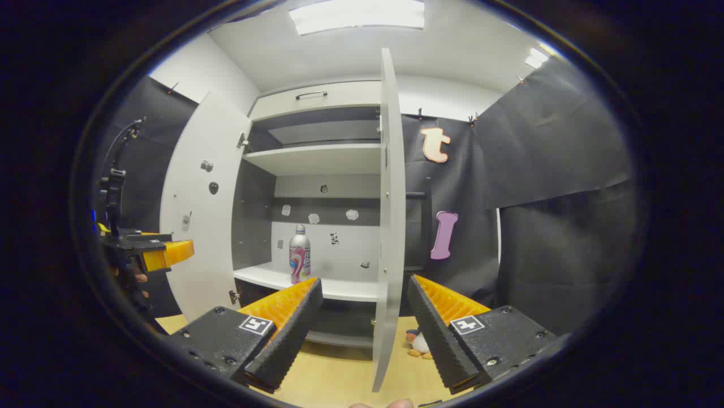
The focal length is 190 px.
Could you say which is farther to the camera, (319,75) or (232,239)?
(319,75)

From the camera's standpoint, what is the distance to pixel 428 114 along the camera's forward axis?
1.10 m

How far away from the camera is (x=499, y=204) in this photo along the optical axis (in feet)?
2.62

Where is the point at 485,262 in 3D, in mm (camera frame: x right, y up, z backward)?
(758, -375, -878)

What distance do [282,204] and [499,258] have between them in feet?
4.16

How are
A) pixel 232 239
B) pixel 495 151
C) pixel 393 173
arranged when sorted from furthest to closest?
pixel 495 151
pixel 232 239
pixel 393 173

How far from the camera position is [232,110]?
0.36 m

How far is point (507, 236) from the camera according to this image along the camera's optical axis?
72.7 cm

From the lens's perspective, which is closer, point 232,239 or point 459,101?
point 232,239

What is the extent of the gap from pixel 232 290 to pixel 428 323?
2.014 ft

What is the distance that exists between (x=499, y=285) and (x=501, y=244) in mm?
282

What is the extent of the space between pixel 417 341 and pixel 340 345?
263 mm

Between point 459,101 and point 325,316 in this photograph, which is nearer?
point 325,316

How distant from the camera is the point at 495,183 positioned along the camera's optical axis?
2.728 feet

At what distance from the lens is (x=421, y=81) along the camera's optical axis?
131.0 cm

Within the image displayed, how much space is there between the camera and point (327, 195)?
0.69 m

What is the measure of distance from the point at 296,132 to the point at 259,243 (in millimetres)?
513

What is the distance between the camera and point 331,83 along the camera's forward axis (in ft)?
1.64

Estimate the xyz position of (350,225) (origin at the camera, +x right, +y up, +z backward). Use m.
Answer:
(-0.043, -0.072, -0.668)

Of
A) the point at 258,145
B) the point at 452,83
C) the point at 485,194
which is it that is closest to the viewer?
the point at 258,145

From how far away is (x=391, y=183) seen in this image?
17.8 cm

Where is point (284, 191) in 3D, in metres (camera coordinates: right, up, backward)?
(-0.327, 0.077, -0.709)

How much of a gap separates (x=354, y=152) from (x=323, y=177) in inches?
10.12
